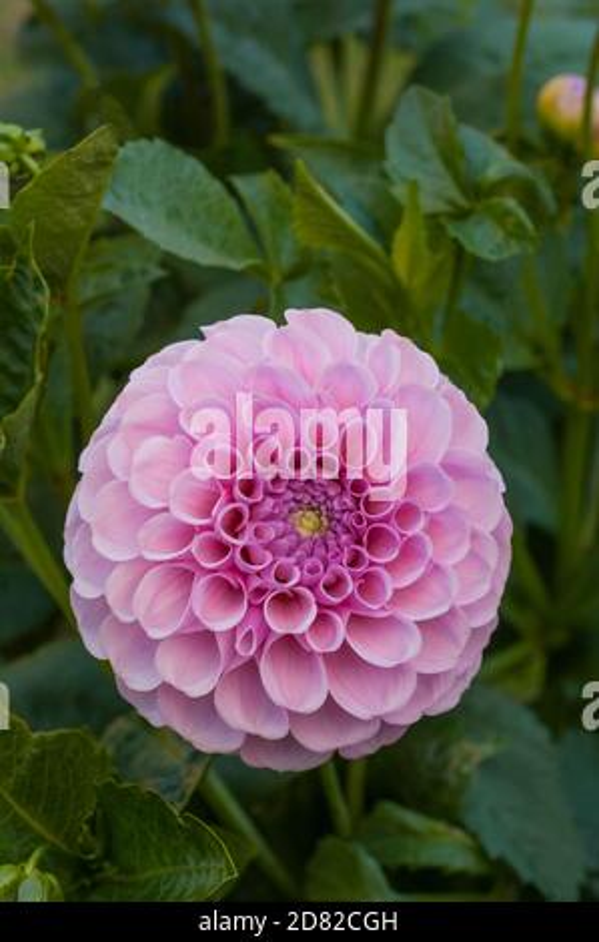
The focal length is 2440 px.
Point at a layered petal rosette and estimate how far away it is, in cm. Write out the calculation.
Pixel: (287, 546)
Endpoints: (219, 325), (351, 754)
Span in pixels = √((351 − 219)² + (754 − 325)²) = 449 px
Real span ≈ 9.9 cm
Distance from the camera = focal length × real span ÷ span in pixels = 2440 × 9.9 ÷ 449 = 53.8 cm
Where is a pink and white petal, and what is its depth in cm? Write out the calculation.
Pixel: (367, 684)
Endpoints: (327, 672), (409, 696)
Span in pixels = √((409 − 327)² + (696 − 672)²) = 85 px
Real span ≈ 1.9 cm
Distance from the camera = focal length × real span ÷ span in pixels = 2440 × 1.9 ÷ 85 = 54.5 cm
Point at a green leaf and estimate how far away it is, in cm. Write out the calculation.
Pixel: (513, 804)
Endpoints: (489, 690), (553, 898)
Span in pixels = √((553 − 489)² + (898 − 690)²) = 218 px
Real span ≈ 6.4 cm
Distance from the camera = focal length × real span ÷ span in pixels = 2440 × 6.4 ÷ 218 = 71.6 cm
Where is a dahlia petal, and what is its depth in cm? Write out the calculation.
Pixel: (281, 754)
Endpoints: (241, 750), (329, 758)
Span in pixels = √((329 − 241)² + (758 − 750)²) = 88 px
Real span ≈ 2.0 cm
Distance from the camera = focal length × real span ÷ span in pixels = 2440 × 2.0 ÷ 88 = 55.5 cm
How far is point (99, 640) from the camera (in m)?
0.540
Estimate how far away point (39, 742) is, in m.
0.584
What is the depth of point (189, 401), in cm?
53.5
